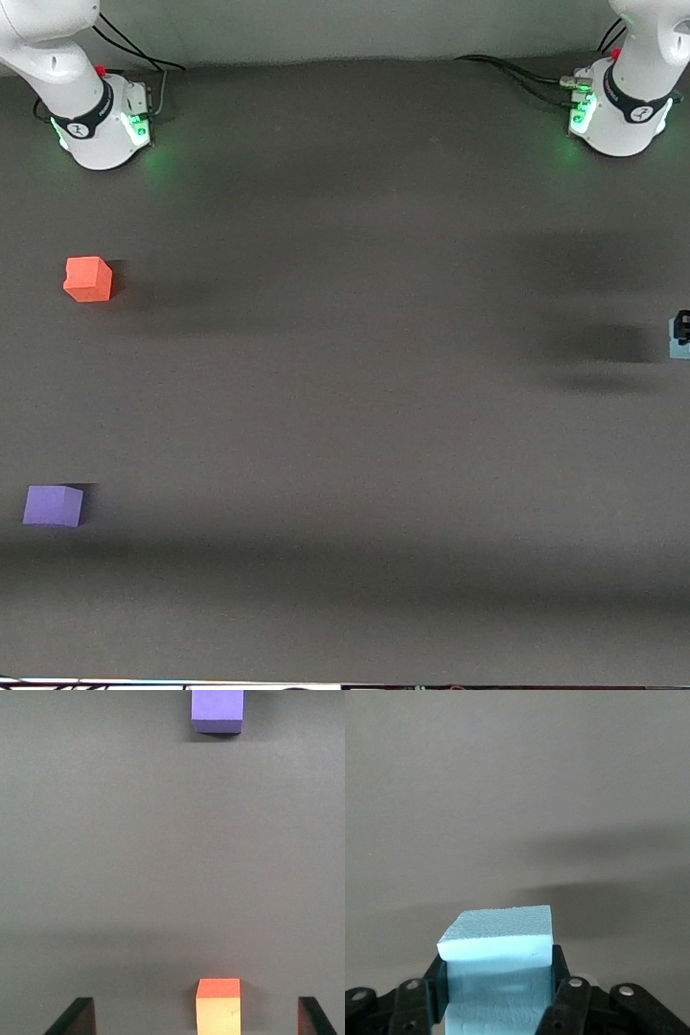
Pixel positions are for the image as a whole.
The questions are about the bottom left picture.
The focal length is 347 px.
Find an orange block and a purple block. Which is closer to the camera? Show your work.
Orange block: pixel (218, 1009), depth ≈ 47.3 cm
Purple block: pixel (218, 702), depth ≈ 40.4 cm
Comparison: 40.4 < 47.3
Answer: purple block
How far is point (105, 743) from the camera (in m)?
0.477
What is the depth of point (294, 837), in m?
0.485
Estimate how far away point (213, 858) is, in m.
0.496
